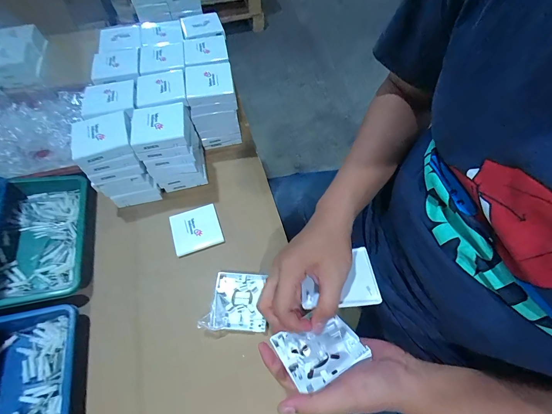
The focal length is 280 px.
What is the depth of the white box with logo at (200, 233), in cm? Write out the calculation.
Edge pixels: (172, 238), (219, 222)
True span ~ 9.2 cm
Apparent span = sqrt((219 - 172)**2 + (238 - 222)**2) = 50 px
Distance = focal length * true span / apparent span = 280 * 9.2 / 50 = 51.5 cm
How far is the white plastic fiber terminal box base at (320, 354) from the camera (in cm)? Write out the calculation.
Edge pixels: (287, 371), (354, 331)
True span ~ 9.1 cm
Apparent span = sqrt((354 - 287)**2 + (371 - 331)**2) = 78 px
Distance = focal length * true span / apparent span = 280 * 9.1 / 78 = 32.7 cm
